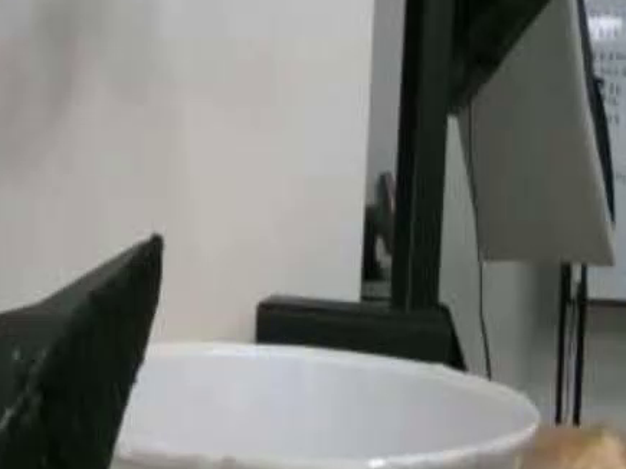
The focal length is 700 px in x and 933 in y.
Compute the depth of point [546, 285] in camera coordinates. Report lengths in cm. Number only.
290.3
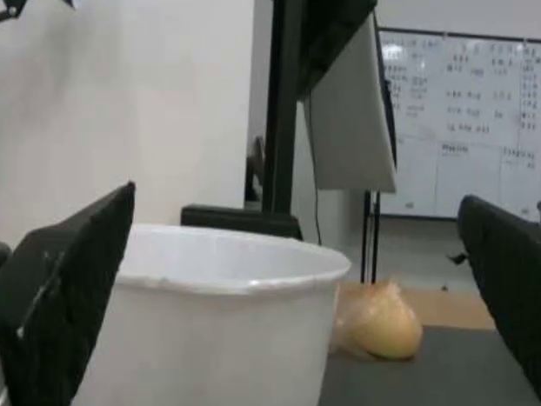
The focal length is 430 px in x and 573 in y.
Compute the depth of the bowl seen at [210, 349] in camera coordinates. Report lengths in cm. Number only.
23.5
